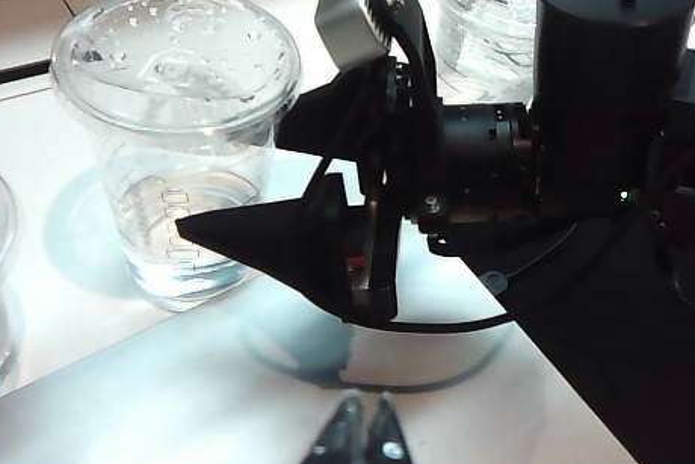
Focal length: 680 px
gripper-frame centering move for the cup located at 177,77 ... left by 3.8 inches / down by 1.2 inches
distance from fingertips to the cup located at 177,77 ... 8.6 inches
